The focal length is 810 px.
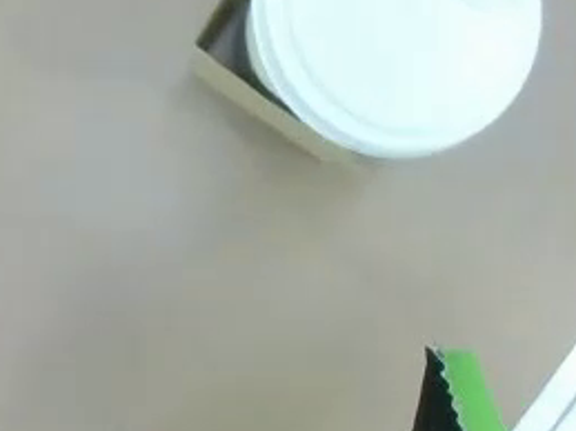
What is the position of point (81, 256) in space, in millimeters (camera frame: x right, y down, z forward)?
(-102, 21, 391)

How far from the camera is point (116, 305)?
15.54 inches

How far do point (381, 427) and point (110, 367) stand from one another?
0.473 ft

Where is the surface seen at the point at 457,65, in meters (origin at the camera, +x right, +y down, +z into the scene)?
(0.050, -0.043, 0.230)

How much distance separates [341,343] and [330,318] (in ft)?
0.047

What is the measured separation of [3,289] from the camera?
0.387 m

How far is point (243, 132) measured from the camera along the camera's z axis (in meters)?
0.398

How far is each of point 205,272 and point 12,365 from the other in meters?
0.111

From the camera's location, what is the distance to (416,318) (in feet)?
1.357

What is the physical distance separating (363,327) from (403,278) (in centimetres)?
3.2

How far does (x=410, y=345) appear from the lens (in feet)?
1.357

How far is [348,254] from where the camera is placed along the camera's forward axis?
1.336ft

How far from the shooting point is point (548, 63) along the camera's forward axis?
416 millimetres

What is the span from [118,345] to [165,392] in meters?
0.034

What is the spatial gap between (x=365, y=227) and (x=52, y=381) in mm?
177

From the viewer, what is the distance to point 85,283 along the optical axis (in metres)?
0.392

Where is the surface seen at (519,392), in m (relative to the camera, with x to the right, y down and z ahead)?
(0.127, 0.096, 0.423)

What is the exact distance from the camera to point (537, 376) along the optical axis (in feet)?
1.391
